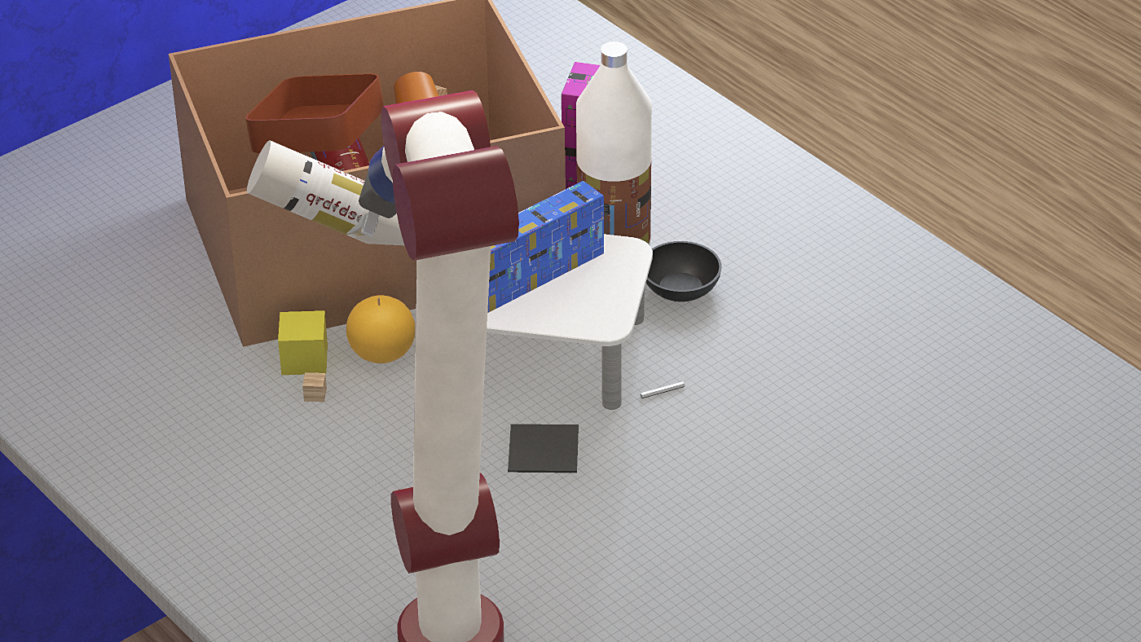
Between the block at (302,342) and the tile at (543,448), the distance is 0.31 m.
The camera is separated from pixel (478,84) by 3.60 m.
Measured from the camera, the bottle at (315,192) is 2.98 m away.
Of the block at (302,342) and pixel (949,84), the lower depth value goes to the block at (302,342).
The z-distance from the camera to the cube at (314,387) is 3.26 m.
